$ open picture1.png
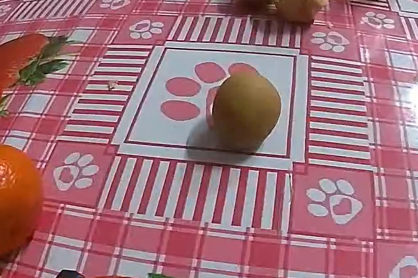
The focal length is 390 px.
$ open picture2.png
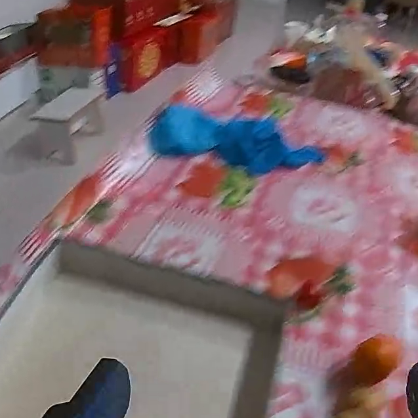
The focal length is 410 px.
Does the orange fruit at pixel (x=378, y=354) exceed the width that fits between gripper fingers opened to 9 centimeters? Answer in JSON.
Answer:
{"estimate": false}
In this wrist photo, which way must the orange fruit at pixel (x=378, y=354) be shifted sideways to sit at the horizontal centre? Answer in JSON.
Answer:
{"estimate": "left"}
